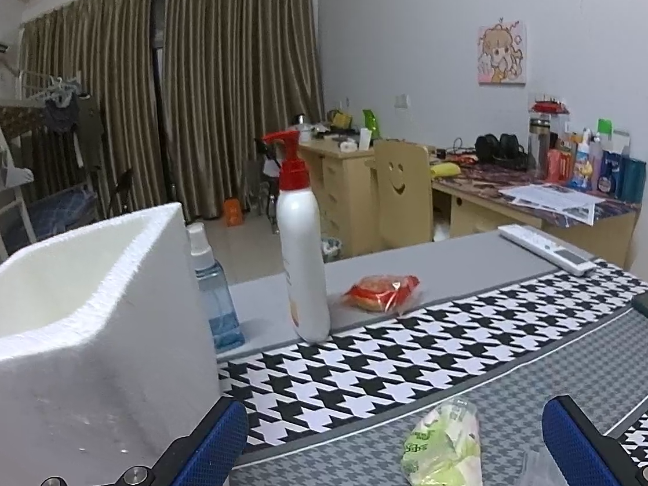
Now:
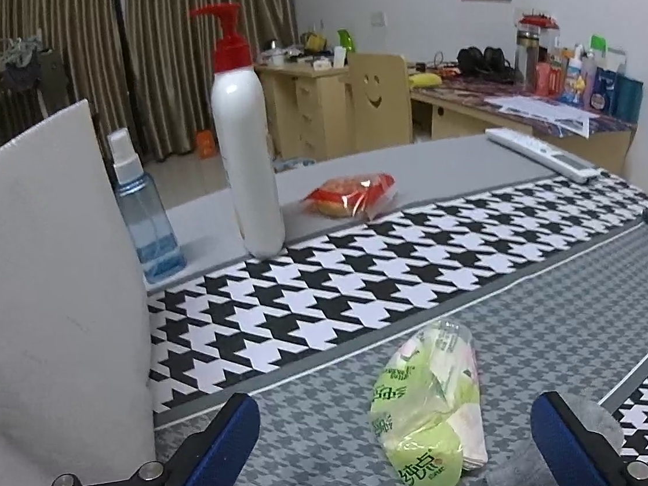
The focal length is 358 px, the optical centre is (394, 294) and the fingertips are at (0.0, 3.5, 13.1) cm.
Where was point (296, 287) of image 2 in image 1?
[341, 368]
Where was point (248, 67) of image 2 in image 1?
[306, 187]
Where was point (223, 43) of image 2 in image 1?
[287, 165]
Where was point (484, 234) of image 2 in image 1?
[492, 328]
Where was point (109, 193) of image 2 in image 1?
[195, 279]
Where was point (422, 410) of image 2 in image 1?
[439, 458]
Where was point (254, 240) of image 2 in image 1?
[306, 328]
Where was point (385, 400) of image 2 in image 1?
[413, 452]
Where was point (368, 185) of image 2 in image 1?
[398, 287]
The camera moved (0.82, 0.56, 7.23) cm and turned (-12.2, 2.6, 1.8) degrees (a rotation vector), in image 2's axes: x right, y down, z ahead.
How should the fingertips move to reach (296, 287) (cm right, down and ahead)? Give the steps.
Match in image 1: (341, 368)
Lens distortion: small
Without the rotation = (341, 368) rotated by (12.2, -2.6, -1.8) degrees = (327, 293)
Parallax in x = 327 - 296 = 31 px
Pixels from centre = 327 - 394 = -67 px
Depth = (focal length · move right - pixels from centre · move ahead) / parallax = (358 · 0.82 - (-67) · 7.23) / 31 = (293.56 - (-484.41)) / 31 = 777.97 / 31 = 25.1 cm
Right of the camera = (x - centre x) · depth / focal length = (296 - 394) · 25.1 / 358 = -6.9 cm
Down from the camera = (y - centre y) · depth / focal length = (287 - 294) · 25.1 / 358 = -0.5 cm
Offset = (right, down, depth) - fingertips = (-6.9, -0.5, 25.1) - (0.0, 3.5, 13.1) = (-6.9, -4.0, 12.0) cm
Between the fingers? no
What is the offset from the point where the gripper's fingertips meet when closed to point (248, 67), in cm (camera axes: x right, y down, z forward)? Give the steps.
Match in image 1: (306, 187)
Lens distortion: too large to triangulate
Depth ≈ 19.5 cm
Right of the camera ≈ -10.1 cm
Down from the camera ≈ -15.7 cm
Offset = (right, down, depth) - fingertips = (-10.1, -15.7, 19.5) - (0.0, 3.5, 13.1) = (-10.1, -19.2, 6.4) cm
Between the fingers? no
